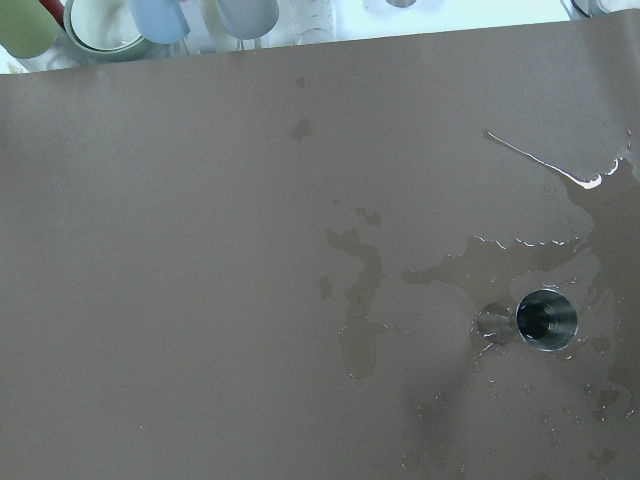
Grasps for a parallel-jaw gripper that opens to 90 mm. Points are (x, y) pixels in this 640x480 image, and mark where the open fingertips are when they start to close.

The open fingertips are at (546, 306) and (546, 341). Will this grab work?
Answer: No

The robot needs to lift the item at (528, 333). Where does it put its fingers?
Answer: [[540, 280], [552, 363]]

